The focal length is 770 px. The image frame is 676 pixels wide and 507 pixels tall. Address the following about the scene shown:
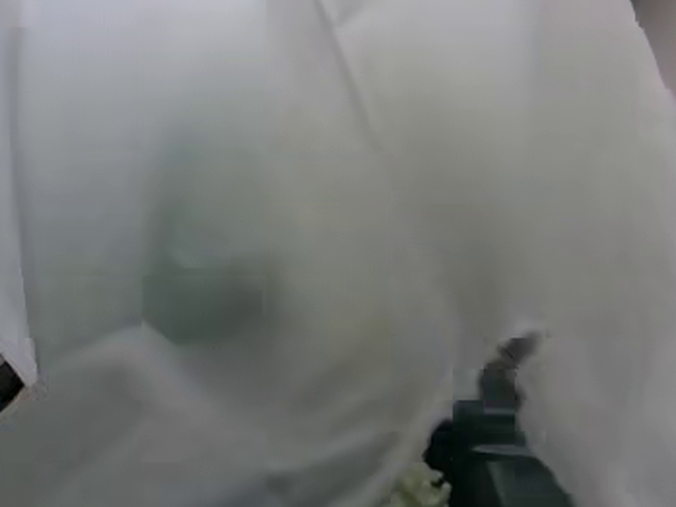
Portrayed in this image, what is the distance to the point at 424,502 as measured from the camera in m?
0.069

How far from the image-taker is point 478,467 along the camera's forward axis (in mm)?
67

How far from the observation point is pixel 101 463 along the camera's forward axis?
66 millimetres

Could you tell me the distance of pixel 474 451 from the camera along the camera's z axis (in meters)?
0.068
